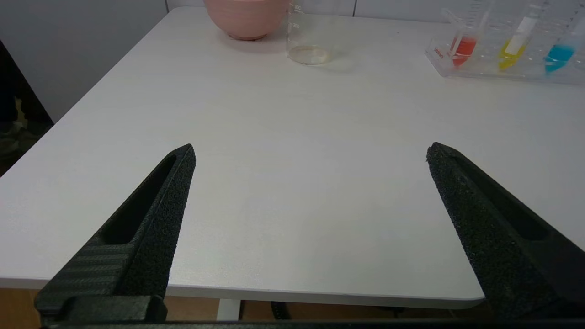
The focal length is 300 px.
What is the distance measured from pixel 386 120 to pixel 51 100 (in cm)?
92.5

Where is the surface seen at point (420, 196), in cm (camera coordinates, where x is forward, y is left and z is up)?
(27.7, -12.3, -3.2)

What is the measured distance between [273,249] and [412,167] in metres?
0.169

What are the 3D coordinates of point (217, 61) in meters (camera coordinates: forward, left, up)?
(0.450, 0.110, 0.154)

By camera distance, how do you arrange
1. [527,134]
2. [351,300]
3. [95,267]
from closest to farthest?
[95,267], [351,300], [527,134]

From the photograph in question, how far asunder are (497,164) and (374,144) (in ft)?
0.430

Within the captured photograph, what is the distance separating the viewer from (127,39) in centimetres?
69.0

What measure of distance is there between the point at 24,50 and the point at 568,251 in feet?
3.292

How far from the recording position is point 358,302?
21.1cm

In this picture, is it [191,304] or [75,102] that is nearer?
[191,304]

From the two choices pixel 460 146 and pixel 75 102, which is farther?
pixel 75 102

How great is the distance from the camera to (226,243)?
23.4 cm

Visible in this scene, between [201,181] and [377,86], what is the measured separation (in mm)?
278

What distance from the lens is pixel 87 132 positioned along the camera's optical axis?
1.064ft

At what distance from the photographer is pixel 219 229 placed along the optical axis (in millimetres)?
242

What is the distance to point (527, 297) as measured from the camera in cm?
6.9

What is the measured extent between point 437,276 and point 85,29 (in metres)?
0.835

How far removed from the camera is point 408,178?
11.52 inches

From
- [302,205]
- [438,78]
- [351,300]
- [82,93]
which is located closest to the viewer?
[351,300]

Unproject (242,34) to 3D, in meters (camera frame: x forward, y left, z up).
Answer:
(0.486, 0.077, 0.212)

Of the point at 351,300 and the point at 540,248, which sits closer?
the point at 540,248

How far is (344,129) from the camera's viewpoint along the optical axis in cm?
34.5

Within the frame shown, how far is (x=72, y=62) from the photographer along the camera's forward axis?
0.736 metres
